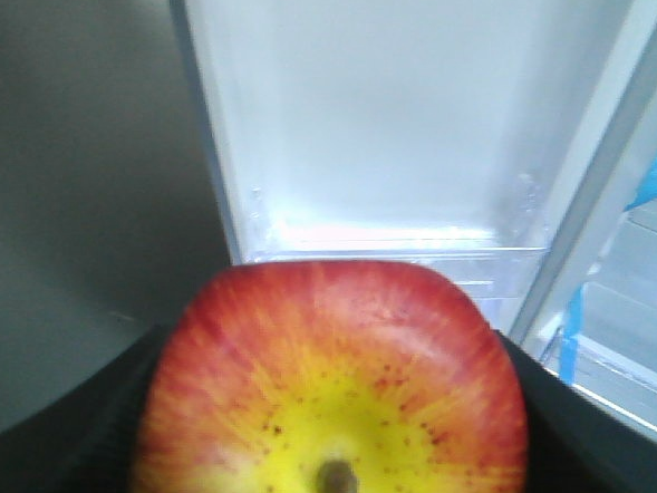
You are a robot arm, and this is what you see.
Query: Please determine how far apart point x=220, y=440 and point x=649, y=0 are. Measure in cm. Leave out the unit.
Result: 43
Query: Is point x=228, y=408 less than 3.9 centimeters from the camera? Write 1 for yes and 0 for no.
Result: 0
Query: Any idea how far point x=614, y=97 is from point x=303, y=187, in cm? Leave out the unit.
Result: 28
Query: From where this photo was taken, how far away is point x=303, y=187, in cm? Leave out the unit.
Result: 55
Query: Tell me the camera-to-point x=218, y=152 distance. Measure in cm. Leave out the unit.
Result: 46
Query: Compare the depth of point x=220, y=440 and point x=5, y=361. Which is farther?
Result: point x=5, y=361
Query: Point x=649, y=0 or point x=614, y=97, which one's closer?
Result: point x=649, y=0
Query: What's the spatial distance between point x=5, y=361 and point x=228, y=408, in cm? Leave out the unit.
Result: 142
